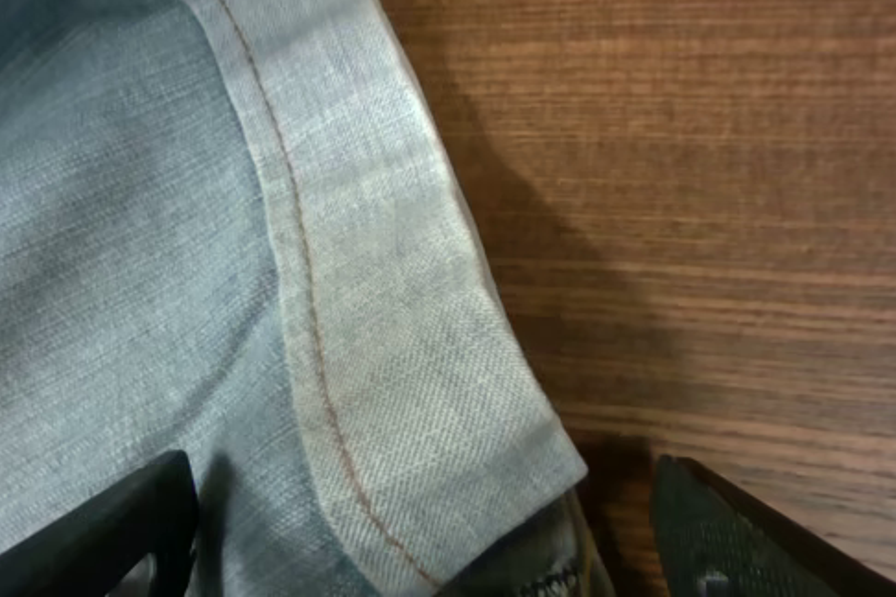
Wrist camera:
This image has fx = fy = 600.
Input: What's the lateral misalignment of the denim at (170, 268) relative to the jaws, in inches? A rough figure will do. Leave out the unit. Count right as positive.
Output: -2
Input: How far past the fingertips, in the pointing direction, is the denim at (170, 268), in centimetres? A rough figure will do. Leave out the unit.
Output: 3
